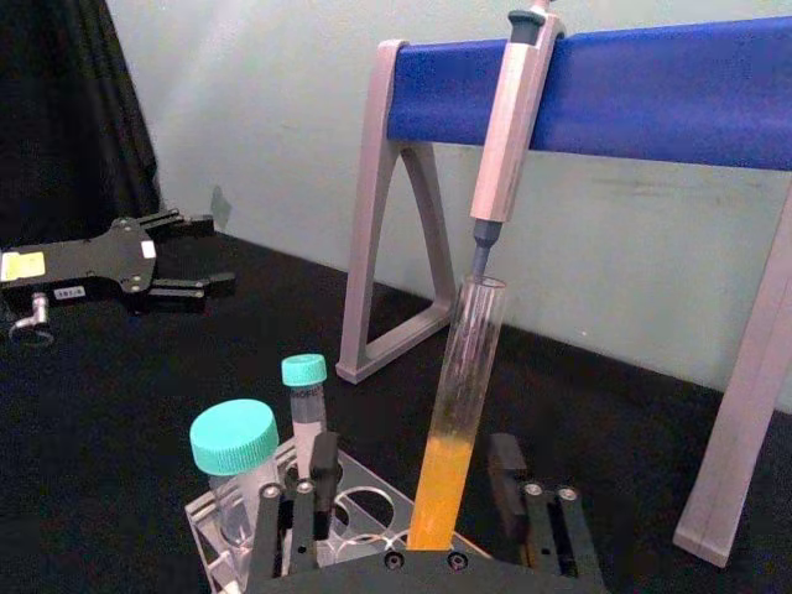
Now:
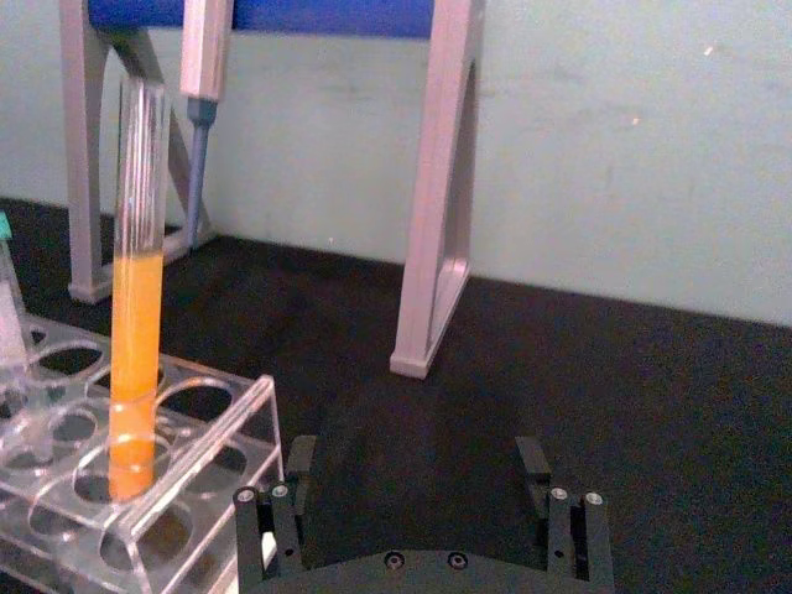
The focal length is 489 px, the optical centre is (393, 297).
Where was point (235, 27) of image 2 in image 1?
[531, 148]
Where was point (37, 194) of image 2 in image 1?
[310, 253]
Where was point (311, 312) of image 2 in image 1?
[567, 431]
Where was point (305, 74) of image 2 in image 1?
[580, 165]
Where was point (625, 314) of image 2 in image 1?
out of view
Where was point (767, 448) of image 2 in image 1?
out of view
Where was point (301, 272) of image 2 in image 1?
[552, 372]
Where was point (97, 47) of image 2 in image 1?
[390, 156]
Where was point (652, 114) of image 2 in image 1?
out of view
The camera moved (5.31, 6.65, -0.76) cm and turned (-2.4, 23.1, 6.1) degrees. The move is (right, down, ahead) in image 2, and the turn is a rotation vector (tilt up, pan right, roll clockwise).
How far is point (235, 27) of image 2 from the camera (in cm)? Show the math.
Same point in image 1: (531, 148)
Lens distortion: small
Corrected for the turn = (531, 148) rotated by (2.4, -23.1, -6.1) degrees = (313, 126)
Parallax in y = 126 - 27 = 99 px
Pixels from centre = 126 - 297 = -171 px
Depth = (focal length · move down - pixels from centre · move ahead) / parallax = (489 · 6.65 - (-171) · (-0.76)) / 99 = (3251.85 - 129.96) / 99 = 3121.89 / 99 = 31.5 cm
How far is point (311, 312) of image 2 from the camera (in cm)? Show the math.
Same point in image 1: (567, 431)
Lens distortion: small
Corrected for the turn = (567, 431) rotated by (2.4, -23.1, -6.1) degrees = (374, 394)
Parallax in y = 394 - 312 = 82 px
Pixels from centre = 394 - 297 = 97 px
Depth = (focal length · move down - pixels from centre · move ahead) / parallax = (489 · 6.65 - 97 · (-0.76)) / 82 = (3251.85 - (-73.72)) / 82 = 3325.57 / 82 = 40.6 cm
